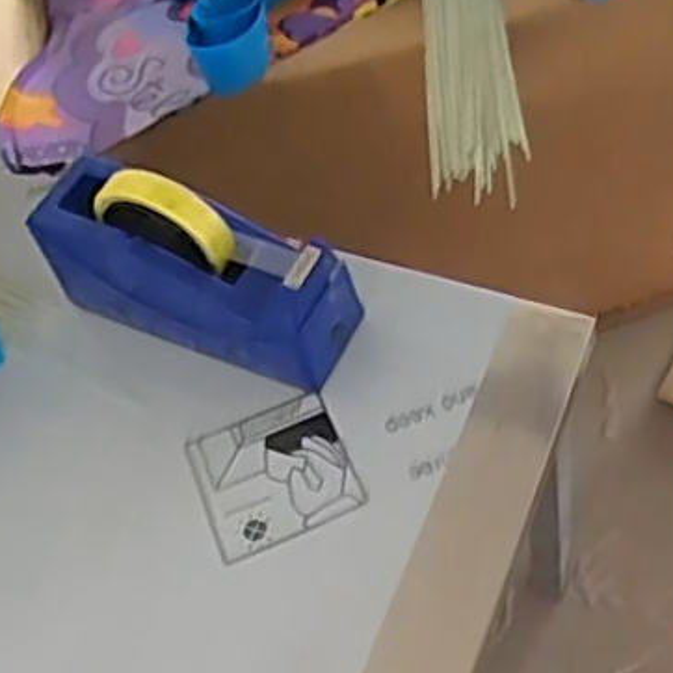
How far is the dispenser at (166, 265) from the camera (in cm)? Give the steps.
Opposite edges: (34, 208), (355, 335)
Physical size ≈ 22.3 cm
Size in pixels = √((355 − 34)² + (335 − 208)²) = 345 px
Focal length ≈ 1050 px
Distance = focal length × physical size ÷ size in pixels = 1050 × 22.3 ÷ 345 = 67.9 cm
